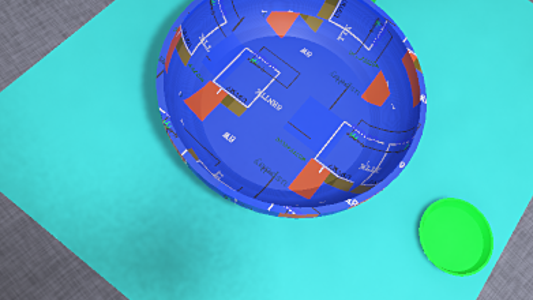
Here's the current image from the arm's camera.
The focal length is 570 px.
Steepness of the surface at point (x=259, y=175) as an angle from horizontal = 0 deg
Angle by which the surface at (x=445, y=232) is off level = 0 deg
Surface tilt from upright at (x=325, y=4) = 23 deg
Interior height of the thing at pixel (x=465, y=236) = 0.007m
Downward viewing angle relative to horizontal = 68 deg
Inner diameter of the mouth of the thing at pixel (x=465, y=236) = 0.053m
